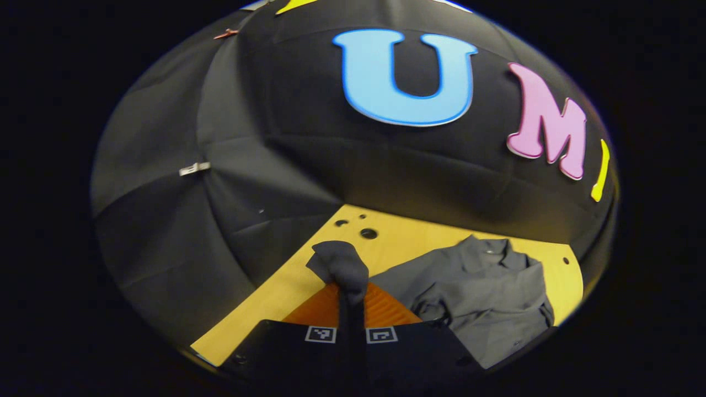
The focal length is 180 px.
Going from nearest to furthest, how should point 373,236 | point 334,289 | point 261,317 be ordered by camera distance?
point 334,289
point 261,317
point 373,236

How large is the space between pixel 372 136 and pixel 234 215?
1.782 ft

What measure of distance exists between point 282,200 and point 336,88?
0.453 meters

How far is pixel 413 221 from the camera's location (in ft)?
1.895

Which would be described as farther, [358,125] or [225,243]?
[225,243]

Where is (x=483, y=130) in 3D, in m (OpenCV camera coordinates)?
(0.295, -0.185, 0.286)

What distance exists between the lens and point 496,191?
36.6cm

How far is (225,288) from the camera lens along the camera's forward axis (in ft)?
1.614

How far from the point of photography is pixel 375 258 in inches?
16.66

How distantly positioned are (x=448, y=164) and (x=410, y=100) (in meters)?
0.197

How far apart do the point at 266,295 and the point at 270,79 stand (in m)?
0.662

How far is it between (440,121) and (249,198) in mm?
639

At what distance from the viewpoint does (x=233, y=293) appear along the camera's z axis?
517 mm

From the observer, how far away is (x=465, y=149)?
1.103ft

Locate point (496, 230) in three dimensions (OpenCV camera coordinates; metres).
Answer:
(0.497, 0.107, 0.455)

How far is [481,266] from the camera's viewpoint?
35.7 cm

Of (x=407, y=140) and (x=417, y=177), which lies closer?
(x=407, y=140)

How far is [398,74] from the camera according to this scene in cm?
27.8

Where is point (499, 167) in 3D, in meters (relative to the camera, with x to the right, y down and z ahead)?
(0.366, -0.100, 0.321)

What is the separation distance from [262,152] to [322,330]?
0.620 m

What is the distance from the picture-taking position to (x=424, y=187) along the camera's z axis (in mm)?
461

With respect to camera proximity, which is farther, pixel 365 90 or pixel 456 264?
pixel 456 264

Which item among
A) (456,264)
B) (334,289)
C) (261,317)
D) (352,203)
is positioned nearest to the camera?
(334,289)
